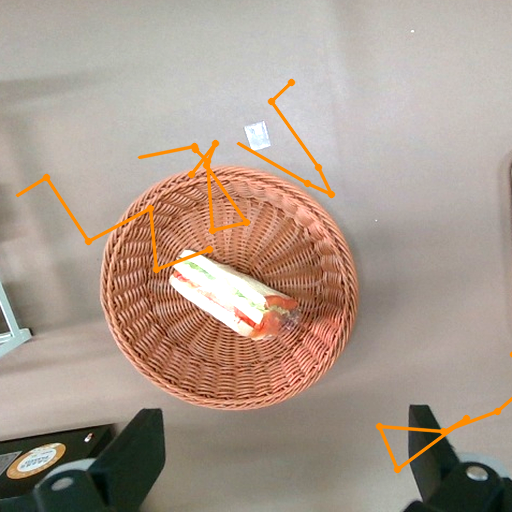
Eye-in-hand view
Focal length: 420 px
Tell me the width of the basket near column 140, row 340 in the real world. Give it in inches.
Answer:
11.6 inches.
